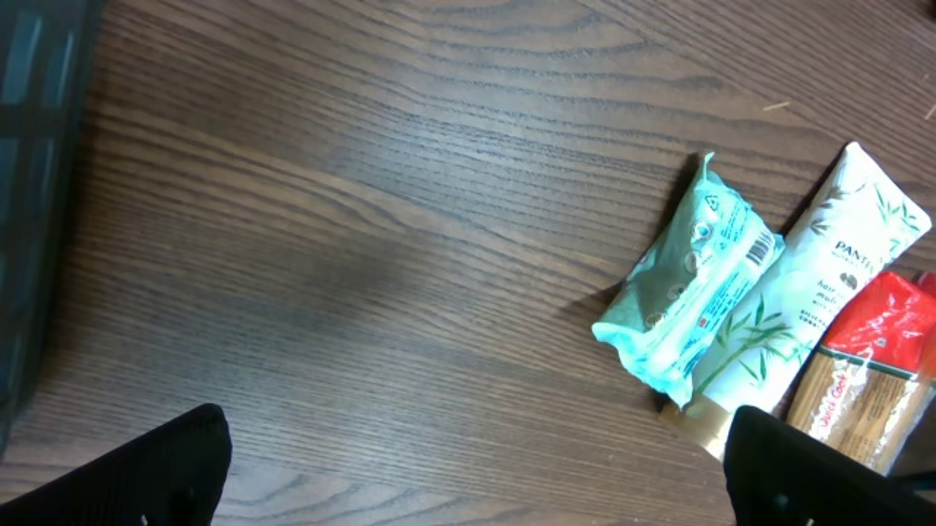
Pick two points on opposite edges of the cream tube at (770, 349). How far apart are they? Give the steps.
Physical size ~ 20.8 cm
Edge pixels: (702, 444), (892, 181)
Size in the image = sqrt((892 - 702)**2 + (444 - 181)**2) = 324 px
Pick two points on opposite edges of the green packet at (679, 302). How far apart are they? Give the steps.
Physical size ~ 11.7 cm
Edge pixels: (633, 373), (747, 203)
Size in the image = sqrt((747 - 633)**2 + (373 - 203)**2) = 205 px
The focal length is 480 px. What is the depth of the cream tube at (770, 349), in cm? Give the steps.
Depth = focal length * physical size / size in the image = 480 * 20.8 / 324 = 30.8 cm
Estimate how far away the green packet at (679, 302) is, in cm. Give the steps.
Depth = focal length * physical size / size in the image = 480 * 11.7 / 205 = 27.4 cm
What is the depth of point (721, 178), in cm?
28.2
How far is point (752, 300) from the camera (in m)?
0.29
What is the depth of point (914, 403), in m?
0.31
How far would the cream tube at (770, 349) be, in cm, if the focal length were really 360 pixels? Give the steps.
Depth = focal length * physical size / size in the image = 360 * 20.8 / 324 = 23.1 cm
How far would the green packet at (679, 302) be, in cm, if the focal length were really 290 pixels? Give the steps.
Depth = focal length * physical size / size in the image = 290 * 11.7 / 205 = 16.6 cm
